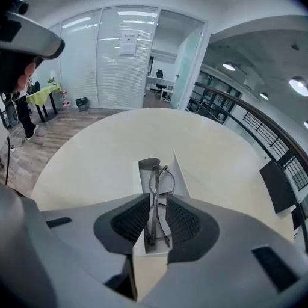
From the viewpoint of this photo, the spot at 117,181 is 15.8 cm away.
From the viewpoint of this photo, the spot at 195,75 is 128.8 cm away.
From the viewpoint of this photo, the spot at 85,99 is 165.3 cm away.
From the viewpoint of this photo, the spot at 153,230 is 11.1 cm away.
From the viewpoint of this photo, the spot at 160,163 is 20.1 cm away.
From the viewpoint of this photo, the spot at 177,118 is 39.4 cm away.
